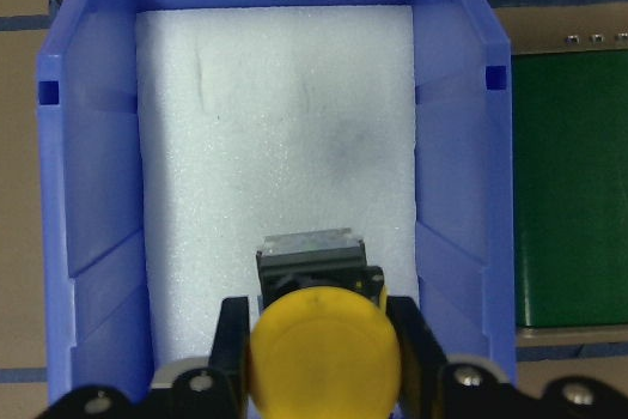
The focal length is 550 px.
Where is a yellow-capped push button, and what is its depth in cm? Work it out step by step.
Pixel: (324, 356)
Endpoints: (250, 352), (398, 352)
Size in the image = 398 - 250 = 148 px
True size ≈ 3.5 cm
Depth = focal length × true size / size in the image = 550 × 3.5 / 148 = 13.0 cm
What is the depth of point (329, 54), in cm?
34.7
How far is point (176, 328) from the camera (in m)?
0.345
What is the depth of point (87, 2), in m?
0.274
